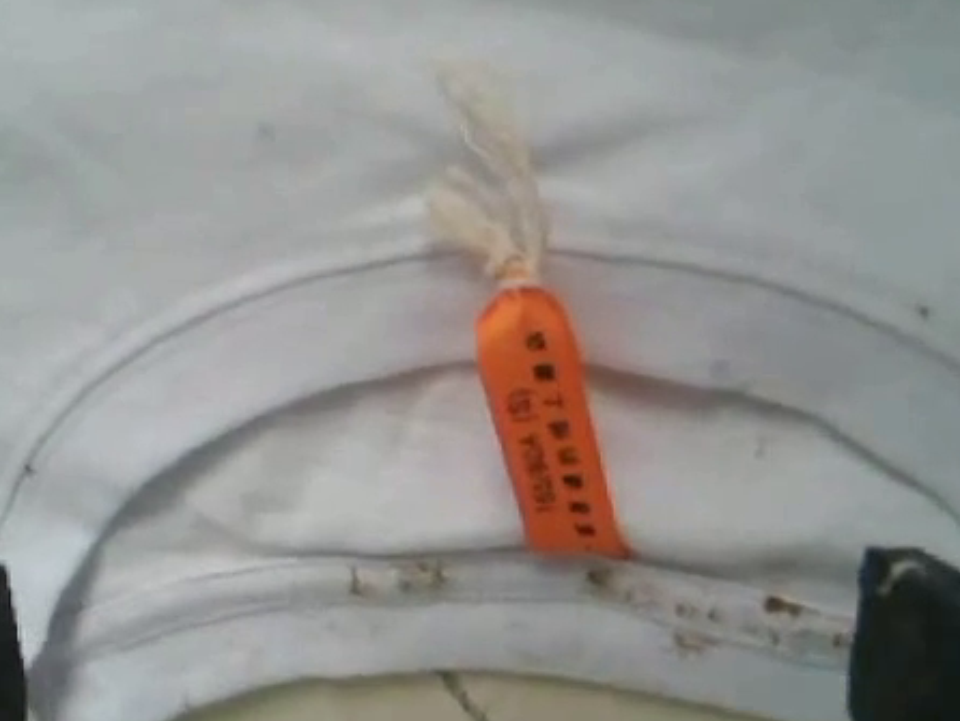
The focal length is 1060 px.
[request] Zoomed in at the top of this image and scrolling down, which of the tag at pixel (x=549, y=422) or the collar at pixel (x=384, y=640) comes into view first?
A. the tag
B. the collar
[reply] A
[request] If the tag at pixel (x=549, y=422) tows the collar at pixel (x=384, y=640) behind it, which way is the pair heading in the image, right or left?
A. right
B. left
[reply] A
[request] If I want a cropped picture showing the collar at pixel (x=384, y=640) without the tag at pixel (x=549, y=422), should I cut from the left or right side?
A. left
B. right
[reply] B
